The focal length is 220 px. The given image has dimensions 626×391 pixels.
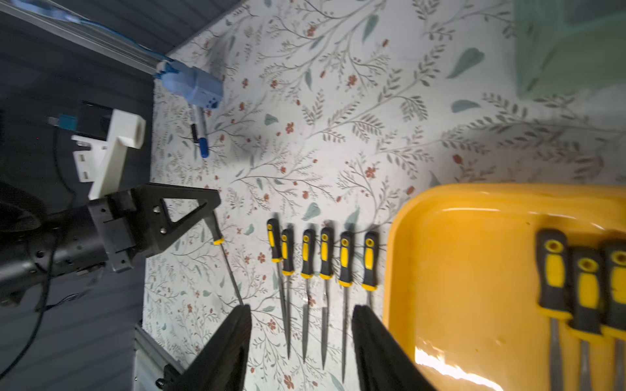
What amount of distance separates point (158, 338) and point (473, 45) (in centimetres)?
81.0

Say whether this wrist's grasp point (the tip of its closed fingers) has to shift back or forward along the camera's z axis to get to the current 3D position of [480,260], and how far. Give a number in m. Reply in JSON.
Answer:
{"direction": "forward", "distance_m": 0.103}

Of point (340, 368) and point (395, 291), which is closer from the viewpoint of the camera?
point (395, 291)

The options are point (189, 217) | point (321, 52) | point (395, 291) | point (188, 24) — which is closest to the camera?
point (395, 291)

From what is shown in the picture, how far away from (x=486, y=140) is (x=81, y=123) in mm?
380

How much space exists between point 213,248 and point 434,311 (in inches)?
15.18

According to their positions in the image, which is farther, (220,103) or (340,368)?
(220,103)

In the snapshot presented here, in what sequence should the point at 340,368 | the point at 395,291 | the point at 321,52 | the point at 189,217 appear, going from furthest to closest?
the point at 321,52 > the point at 340,368 > the point at 189,217 > the point at 395,291

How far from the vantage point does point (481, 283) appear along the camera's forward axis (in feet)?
0.648

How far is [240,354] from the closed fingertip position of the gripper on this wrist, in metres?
0.028

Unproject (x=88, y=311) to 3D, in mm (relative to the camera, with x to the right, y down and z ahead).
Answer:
(-556, 291, 566)

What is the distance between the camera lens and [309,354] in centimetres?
30.1

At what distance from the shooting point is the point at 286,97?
349 mm

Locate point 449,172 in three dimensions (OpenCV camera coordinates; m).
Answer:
(0.146, -0.018, 0.218)

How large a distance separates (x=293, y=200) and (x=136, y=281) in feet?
2.016

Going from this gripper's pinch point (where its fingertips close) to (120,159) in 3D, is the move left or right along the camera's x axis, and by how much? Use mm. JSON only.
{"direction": "left", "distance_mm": 189}

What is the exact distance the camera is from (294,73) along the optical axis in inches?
13.45

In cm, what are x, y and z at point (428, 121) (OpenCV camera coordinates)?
(13.2, -6.9, 23.1)

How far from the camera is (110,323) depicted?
601 millimetres

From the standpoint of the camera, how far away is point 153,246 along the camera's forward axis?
8.77 inches

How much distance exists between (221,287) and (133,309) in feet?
1.419

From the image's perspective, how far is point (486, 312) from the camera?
195mm

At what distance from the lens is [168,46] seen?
61.9cm

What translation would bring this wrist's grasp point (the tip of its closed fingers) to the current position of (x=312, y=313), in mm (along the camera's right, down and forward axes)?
(12, 107, 207)

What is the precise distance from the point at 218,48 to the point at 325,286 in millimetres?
483

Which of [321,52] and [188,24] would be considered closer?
[321,52]

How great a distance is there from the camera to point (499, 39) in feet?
0.652
